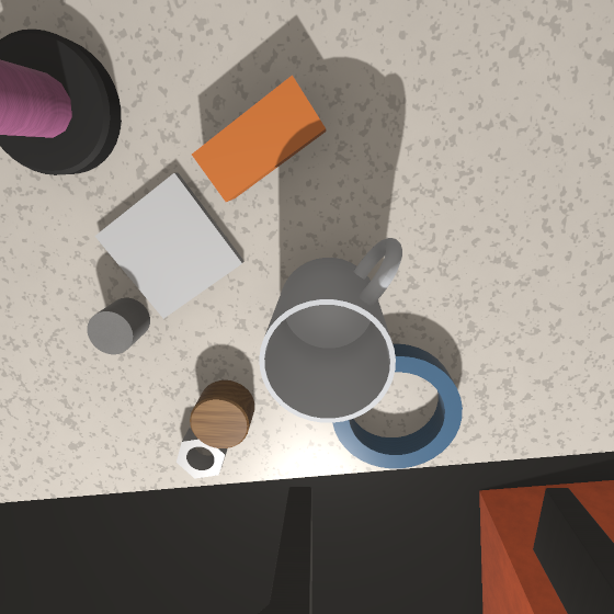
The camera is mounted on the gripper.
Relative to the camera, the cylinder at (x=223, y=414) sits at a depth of 35.0 centimeters.
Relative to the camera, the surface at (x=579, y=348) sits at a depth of 34.9 centimeters.
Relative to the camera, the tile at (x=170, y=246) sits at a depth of 33.2 centimeters.
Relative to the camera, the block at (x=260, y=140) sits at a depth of 28.3 centimeters.
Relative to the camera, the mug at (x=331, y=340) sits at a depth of 35.4 centimeters.
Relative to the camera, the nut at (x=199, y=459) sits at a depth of 39.3 centimeters.
